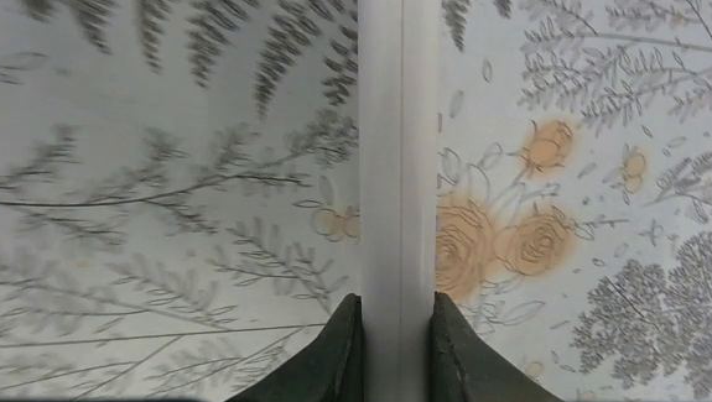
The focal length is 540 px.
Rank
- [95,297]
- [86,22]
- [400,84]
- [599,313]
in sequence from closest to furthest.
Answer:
[400,84]
[86,22]
[95,297]
[599,313]

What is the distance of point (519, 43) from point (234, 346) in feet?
0.46

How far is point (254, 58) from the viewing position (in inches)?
6.27

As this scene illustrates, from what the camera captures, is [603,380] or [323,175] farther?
[603,380]

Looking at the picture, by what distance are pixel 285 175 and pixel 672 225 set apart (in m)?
0.17

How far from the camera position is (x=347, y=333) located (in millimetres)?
109

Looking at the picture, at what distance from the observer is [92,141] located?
0.15m

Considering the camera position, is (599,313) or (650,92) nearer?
(650,92)

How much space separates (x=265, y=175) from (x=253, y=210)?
0.48 inches

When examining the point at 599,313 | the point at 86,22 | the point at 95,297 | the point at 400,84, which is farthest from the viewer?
the point at 599,313

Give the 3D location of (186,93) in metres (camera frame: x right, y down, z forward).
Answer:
(-0.047, -0.030, 0.157)

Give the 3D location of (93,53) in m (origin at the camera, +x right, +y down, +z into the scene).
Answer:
(-0.068, -0.038, 0.148)

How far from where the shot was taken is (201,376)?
184 millimetres

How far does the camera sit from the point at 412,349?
10.0cm

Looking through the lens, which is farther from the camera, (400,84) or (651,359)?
(651,359)

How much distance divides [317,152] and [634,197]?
5.36 inches

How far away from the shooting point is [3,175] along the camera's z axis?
15.0cm

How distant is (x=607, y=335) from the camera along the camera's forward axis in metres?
0.24

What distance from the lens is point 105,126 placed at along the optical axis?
0.15 metres

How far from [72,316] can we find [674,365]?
270mm

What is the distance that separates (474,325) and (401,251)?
11.3 centimetres

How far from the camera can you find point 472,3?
0.565 ft

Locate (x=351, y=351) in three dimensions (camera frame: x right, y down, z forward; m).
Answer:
(-0.001, 0.029, 0.100)
